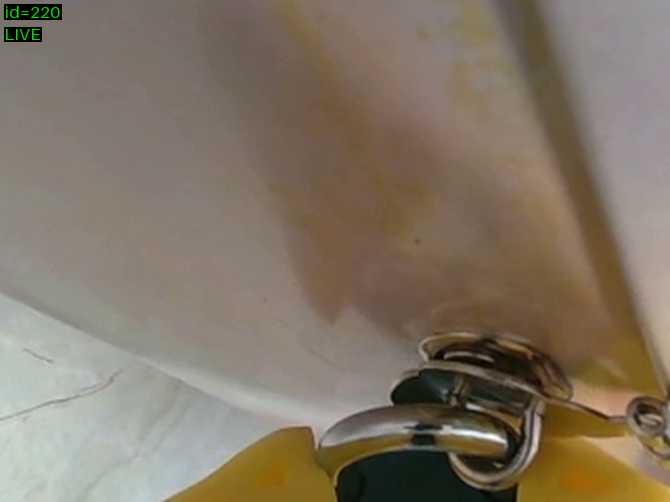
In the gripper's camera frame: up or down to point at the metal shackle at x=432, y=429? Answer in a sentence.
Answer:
To be aimed dead at the metal shackle at x=432, y=429, I should move in my camera view up.
